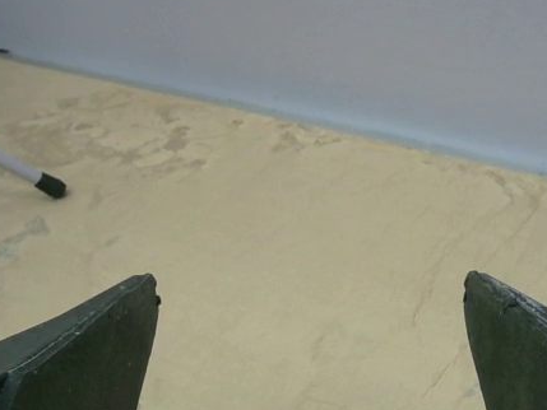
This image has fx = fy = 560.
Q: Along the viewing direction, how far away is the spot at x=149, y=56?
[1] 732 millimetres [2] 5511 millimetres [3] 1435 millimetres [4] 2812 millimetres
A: [1] 732 millimetres
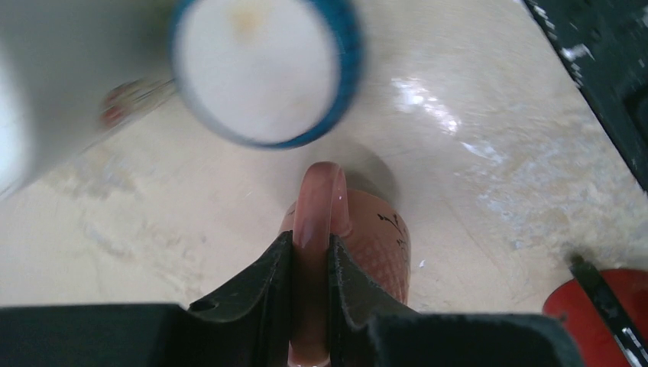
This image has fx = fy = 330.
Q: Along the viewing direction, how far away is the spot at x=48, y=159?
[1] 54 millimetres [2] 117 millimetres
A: [2] 117 millimetres
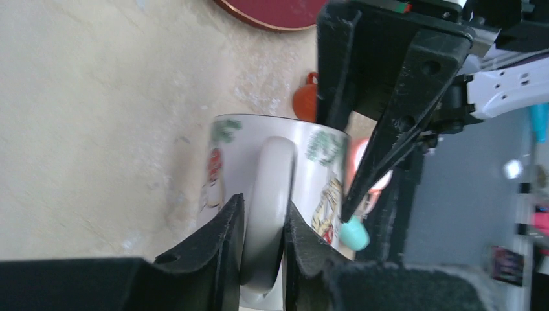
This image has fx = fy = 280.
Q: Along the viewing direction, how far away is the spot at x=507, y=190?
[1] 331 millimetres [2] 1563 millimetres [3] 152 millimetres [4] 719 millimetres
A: [4] 719 millimetres
